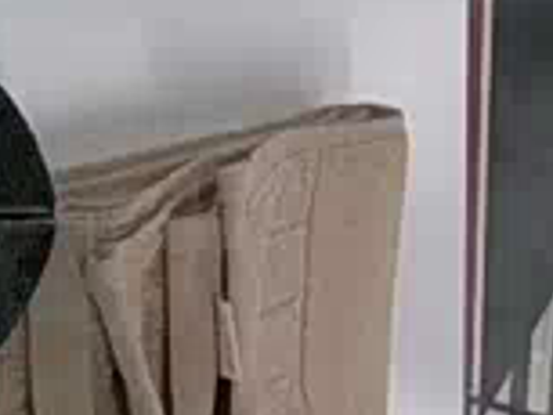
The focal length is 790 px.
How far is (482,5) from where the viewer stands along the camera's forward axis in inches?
113.98

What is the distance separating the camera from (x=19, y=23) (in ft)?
0.826

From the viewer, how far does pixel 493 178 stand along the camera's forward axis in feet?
11.122

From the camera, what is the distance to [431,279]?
55.3cm

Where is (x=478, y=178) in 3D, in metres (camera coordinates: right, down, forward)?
(0.842, -0.120, 3.219)

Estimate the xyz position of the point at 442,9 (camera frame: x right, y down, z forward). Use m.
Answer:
(0.103, -0.123, 0.480)

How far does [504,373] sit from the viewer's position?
13.407ft

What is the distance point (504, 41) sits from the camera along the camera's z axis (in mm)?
3211

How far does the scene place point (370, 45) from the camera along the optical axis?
41.6 cm

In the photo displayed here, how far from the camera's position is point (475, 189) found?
10.547 ft

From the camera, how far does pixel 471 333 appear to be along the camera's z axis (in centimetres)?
347.8

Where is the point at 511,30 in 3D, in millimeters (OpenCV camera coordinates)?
(999, -753, 3285)
